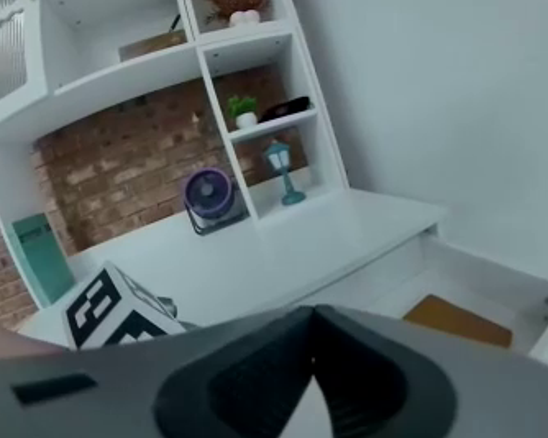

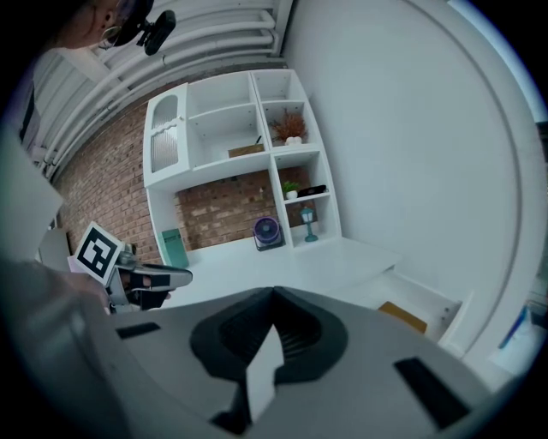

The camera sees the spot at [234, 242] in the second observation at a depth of 84cm.
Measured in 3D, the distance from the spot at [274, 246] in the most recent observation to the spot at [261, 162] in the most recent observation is 50cm.
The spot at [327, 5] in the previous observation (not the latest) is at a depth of 59cm.
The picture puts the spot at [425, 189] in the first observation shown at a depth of 58cm.
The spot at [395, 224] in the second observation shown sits 45cm from the camera.
